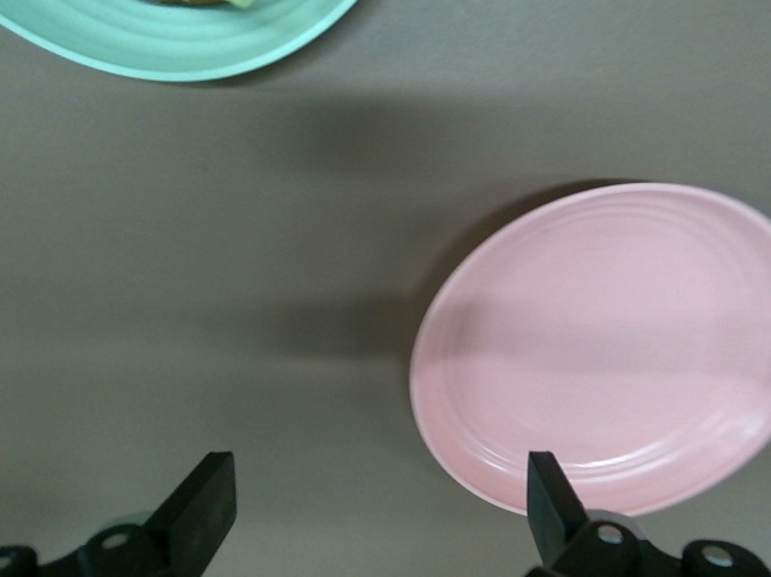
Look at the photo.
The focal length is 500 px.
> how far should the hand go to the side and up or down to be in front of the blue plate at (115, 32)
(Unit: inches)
left by 4.1 inches / up by 6.0 inches
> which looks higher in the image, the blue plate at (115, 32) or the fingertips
the blue plate at (115, 32)
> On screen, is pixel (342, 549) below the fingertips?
yes
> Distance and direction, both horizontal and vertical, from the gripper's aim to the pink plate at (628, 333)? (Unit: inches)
right by 4.8 inches / up by 0.9 inches
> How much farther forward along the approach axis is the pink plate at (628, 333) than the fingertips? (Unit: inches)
3.8 inches
